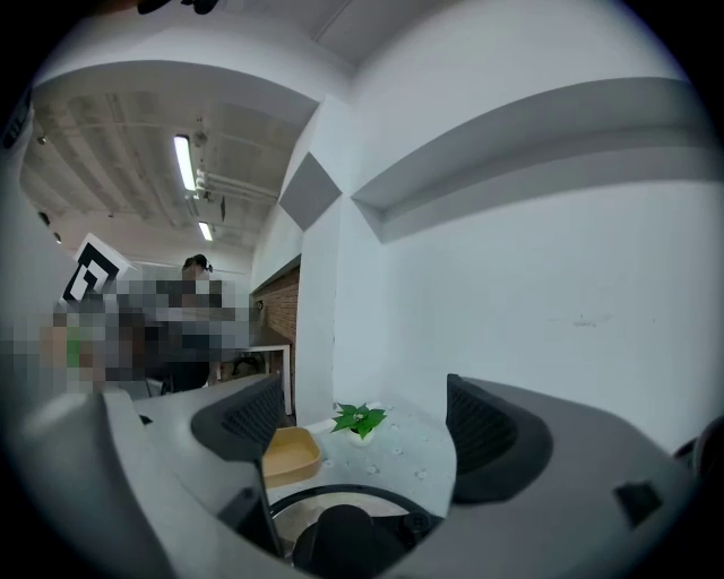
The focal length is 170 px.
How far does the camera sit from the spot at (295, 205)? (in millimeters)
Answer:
The spot at (295, 205) sits about 720 millimeters away.
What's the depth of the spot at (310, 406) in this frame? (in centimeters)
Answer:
Somewhere near 60.6 centimeters.
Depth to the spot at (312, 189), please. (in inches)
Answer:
That's 23.7 inches.
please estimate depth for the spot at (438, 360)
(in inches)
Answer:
17.0 inches, roughly.
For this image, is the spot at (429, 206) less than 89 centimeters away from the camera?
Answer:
Yes.
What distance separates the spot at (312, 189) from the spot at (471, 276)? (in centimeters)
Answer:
63.0 centimeters
